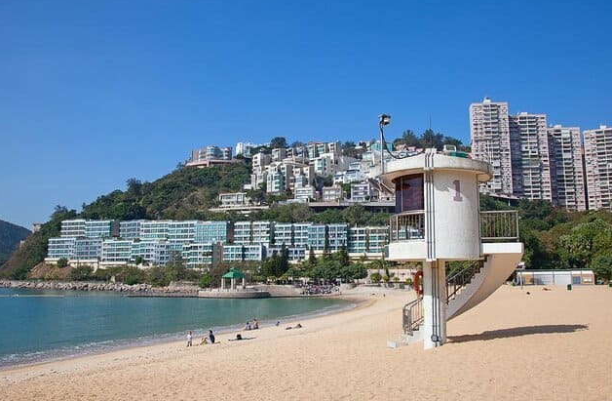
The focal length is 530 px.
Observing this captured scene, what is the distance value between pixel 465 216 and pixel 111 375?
1076cm

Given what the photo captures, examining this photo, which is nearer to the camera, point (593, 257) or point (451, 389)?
point (451, 389)

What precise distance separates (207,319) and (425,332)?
3324cm

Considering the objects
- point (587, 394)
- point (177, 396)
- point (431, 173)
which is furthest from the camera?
point (431, 173)

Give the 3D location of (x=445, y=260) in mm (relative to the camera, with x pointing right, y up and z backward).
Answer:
(3649, -1551, -13919)

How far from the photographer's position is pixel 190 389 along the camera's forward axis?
1151cm

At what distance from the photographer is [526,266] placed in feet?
229

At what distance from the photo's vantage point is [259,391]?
35.3 feet

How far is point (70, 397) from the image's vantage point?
38.8ft

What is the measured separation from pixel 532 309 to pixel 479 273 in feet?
45.5

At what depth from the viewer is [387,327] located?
81.3 ft

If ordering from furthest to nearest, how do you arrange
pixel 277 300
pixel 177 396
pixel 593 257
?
pixel 277 300 > pixel 593 257 > pixel 177 396

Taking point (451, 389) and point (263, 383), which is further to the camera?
point (263, 383)

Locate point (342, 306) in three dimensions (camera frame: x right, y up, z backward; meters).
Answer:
(3.79, -11.00, -55.28)

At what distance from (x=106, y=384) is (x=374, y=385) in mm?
6920

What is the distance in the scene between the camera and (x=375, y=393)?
9.76 meters

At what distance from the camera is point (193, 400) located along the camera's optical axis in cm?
1039

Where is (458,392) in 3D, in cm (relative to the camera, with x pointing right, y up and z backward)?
(268, -338, -937)

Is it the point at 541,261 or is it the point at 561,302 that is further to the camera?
the point at 541,261

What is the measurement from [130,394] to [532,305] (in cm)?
2407

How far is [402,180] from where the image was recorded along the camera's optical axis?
48.5 ft

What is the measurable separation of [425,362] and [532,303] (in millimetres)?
21395

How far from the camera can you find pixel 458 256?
537 inches
